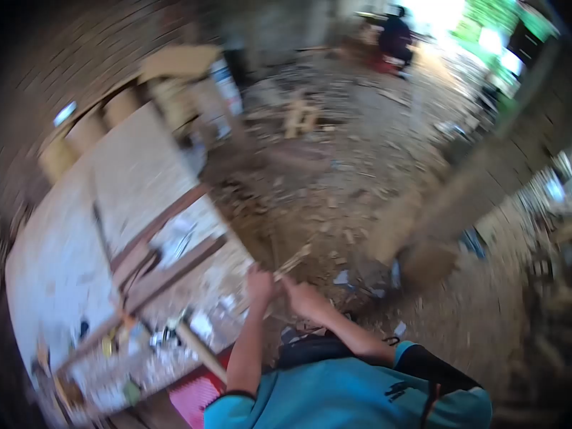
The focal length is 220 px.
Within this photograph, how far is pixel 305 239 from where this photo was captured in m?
1.415

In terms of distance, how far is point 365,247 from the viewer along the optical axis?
138.6cm

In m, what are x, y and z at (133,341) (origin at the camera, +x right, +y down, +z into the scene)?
(-0.501, 0.413, 0.500)

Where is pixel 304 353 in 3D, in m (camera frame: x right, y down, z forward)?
(0.040, 0.281, 0.381)

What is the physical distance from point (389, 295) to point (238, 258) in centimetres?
113.2

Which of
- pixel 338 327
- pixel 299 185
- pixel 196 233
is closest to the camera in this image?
pixel 338 327

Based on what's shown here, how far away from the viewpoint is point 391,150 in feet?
6.040

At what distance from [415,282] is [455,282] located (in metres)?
0.471

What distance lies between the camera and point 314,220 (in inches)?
59.96

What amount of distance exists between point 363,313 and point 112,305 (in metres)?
1.348

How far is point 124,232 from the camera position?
0.648 meters

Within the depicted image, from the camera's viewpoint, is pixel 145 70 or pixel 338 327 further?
pixel 145 70

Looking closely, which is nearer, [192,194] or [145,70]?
[192,194]

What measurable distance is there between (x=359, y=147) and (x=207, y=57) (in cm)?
158.5

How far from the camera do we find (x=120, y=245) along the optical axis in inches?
24.82

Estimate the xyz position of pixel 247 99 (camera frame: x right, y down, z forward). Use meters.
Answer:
(-0.422, -1.277, 2.183)

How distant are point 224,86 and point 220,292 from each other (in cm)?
184.8

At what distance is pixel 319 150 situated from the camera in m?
1.770

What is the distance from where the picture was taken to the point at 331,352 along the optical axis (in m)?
0.355

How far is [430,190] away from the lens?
131.7 centimetres

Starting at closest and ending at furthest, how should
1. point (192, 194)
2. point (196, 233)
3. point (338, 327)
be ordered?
point (338, 327) → point (196, 233) → point (192, 194)

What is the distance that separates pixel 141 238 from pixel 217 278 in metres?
0.325
